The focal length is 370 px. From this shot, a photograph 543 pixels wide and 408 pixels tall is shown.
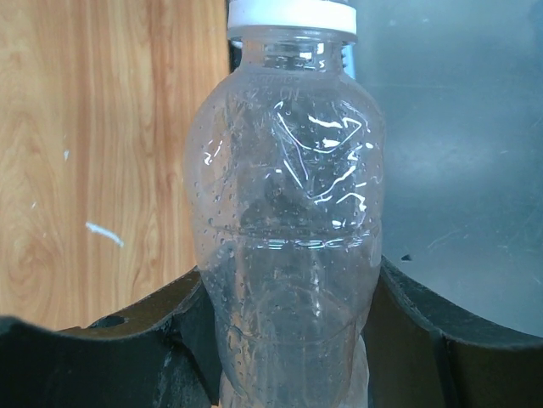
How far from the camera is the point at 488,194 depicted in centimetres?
42.3

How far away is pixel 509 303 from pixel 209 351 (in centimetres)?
44.1

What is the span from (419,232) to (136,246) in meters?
0.286

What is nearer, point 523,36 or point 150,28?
point 150,28

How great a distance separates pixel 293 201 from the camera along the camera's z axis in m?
0.075

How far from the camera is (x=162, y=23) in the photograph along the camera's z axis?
13.57 inches

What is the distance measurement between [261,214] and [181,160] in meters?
0.274

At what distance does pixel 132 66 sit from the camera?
33.4cm

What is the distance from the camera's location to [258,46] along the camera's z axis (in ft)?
0.265

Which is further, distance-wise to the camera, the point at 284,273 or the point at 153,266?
the point at 153,266

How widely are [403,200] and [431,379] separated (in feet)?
1.138

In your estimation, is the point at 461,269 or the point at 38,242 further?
the point at 461,269

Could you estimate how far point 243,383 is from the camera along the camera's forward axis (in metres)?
0.091

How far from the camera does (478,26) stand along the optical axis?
0.451 meters

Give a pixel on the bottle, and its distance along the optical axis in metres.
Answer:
(288, 213), 0.075 metres

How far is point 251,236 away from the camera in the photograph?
0.077 m

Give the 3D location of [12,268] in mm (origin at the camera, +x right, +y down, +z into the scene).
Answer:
(-196, 49, 293)

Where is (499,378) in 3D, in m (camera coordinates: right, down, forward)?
(0.031, 0.024, 0.047)
